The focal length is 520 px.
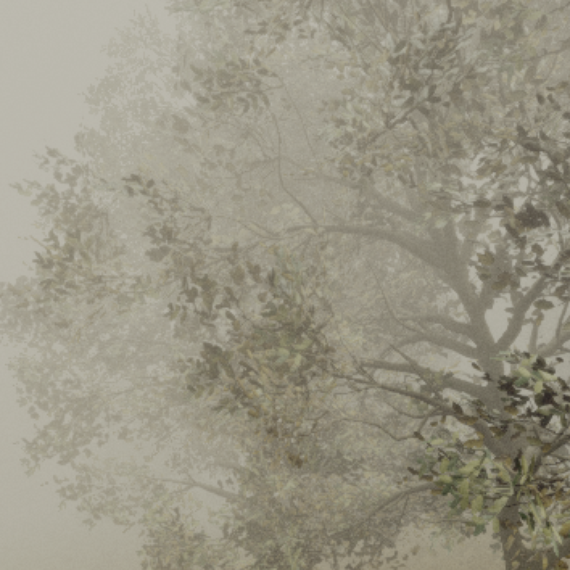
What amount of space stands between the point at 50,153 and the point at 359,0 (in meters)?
5.42

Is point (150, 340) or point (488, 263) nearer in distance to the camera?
point (488, 263)

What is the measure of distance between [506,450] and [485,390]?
1107mm

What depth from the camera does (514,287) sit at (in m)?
6.66

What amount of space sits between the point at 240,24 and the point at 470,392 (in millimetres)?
9246

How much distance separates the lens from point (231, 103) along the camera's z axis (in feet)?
24.0

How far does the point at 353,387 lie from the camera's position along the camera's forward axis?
763 cm

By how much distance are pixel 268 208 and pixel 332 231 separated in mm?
4587

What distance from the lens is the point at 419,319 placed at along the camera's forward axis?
1067 cm

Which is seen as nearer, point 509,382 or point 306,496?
point 509,382

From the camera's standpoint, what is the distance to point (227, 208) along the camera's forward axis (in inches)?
533

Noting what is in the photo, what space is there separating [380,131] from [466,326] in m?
4.75

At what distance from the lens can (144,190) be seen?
7.10 meters

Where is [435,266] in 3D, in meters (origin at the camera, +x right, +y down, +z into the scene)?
(2.98, -0.34, 9.82)

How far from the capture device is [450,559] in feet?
59.5

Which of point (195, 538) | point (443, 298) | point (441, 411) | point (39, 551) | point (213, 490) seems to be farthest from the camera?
point (39, 551)

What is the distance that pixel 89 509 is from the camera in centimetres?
1503

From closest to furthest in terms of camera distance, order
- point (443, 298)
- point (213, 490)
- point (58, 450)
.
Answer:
point (58, 450), point (213, 490), point (443, 298)

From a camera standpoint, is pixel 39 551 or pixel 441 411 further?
pixel 39 551

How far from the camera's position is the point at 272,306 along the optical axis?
22.8 feet

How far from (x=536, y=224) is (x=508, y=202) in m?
0.43

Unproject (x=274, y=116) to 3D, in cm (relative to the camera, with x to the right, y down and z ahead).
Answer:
(-13, -308, 980)

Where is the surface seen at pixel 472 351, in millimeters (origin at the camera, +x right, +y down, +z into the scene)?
(3670, 1311, 9591)
